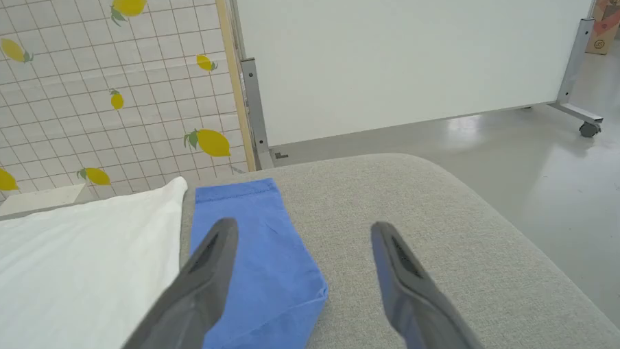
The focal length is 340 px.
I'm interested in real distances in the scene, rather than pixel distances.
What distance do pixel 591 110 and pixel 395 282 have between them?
180.9cm

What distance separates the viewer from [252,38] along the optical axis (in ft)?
3.310

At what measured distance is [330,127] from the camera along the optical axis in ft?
3.964

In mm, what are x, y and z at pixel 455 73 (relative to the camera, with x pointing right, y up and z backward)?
(502, 345, -1212)

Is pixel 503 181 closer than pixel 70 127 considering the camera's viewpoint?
No

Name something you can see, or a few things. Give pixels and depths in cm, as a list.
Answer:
- spread sleeve (258, 275): 29.5 cm

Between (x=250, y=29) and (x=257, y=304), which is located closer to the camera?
(x=257, y=304)

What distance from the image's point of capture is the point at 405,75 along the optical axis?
46.28 inches

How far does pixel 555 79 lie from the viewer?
1311 millimetres

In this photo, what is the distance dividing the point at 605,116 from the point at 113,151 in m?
1.798

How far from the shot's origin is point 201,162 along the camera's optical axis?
0.973 metres

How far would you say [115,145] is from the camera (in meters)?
0.893

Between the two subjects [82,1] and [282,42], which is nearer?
[82,1]

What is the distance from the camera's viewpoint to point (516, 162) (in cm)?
114.5

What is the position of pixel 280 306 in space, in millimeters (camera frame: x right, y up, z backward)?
(-24, -107, -266)

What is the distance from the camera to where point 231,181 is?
462 millimetres

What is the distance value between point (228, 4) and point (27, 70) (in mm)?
502

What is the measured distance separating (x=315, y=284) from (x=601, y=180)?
3.755 ft
